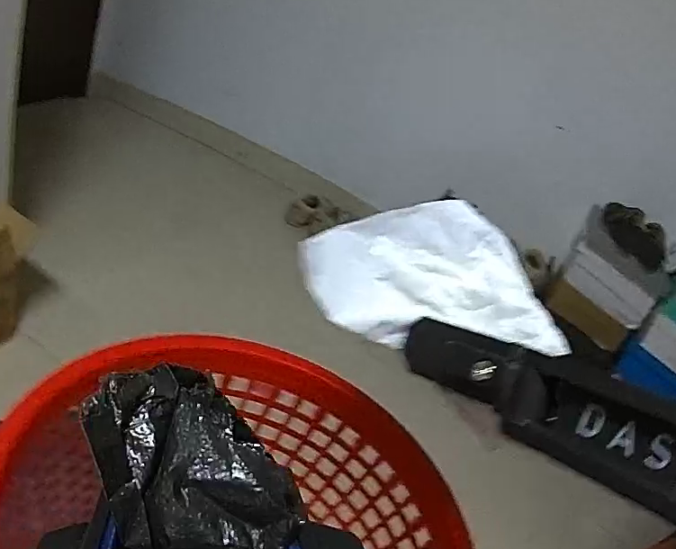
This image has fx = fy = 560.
The range from the camera to the spot at x=391, y=375 is 4 feet.
Relative to the camera, the spot at x=106, y=237 sits at a depth of 4 feet.
The distance of the spot at x=106, y=237 from the spot at x=391, y=375 is about 3 feet.
In the depth comparison of the spot at x=16, y=132 and the spot at x=293, y=308, the closer one is the spot at x=293, y=308.
The distance from the camera to the spot at x=170, y=182 is 6 feet.
The nearer to the camera, of the spot at x=223, y=517 and the spot at x=31, y=492, is the spot at x=223, y=517.
